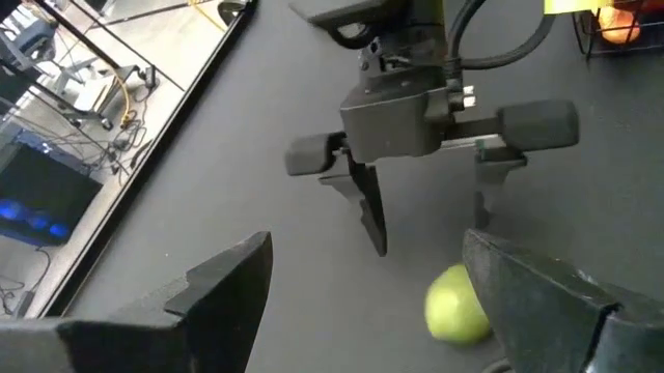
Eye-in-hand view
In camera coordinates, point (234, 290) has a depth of 7.8 cm.
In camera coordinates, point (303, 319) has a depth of 30.5 cm.
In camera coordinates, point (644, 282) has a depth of 22.2 cm.
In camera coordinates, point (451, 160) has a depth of 32.7 cm.
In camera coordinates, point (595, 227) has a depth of 25.0 cm.
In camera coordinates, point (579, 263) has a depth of 24.2 cm.
